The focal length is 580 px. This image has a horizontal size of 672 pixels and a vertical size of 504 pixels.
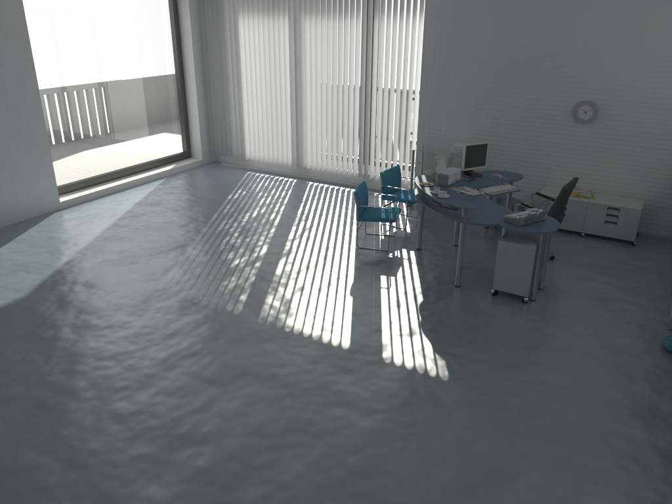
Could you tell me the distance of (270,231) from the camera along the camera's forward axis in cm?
763

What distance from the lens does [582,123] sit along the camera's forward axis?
7.49 meters

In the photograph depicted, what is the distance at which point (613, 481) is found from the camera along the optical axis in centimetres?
362

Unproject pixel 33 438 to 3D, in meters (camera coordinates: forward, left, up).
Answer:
(3.95, 2.05, -1.27)

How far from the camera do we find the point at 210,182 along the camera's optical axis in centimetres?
976

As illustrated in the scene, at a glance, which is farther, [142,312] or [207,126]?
[207,126]

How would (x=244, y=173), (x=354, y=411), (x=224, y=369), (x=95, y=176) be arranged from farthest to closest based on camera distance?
(x=244, y=173), (x=95, y=176), (x=224, y=369), (x=354, y=411)

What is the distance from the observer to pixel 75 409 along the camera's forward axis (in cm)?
424

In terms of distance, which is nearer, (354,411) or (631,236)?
(354,411)

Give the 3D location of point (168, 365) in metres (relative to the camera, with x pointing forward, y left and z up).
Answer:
(4.75, 1.37, -0.93)

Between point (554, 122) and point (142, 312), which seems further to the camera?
point (554, 122)

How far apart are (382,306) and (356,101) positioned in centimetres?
444

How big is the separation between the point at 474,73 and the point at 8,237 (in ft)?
21.3

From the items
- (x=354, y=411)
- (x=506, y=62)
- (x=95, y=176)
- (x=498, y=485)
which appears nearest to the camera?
(x=498, y=485)

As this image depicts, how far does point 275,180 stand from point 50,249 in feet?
12.9

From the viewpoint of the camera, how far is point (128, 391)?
4.44 m

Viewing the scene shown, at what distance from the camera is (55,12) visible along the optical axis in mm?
8109

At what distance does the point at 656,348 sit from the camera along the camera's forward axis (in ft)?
16.5

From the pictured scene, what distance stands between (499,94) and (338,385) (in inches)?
201

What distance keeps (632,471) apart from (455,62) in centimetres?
591

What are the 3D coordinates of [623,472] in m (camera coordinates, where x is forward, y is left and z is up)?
(3.69, -1.82, -1.40)

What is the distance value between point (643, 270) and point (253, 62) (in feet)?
22.3

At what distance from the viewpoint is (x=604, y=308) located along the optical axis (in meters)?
5.72
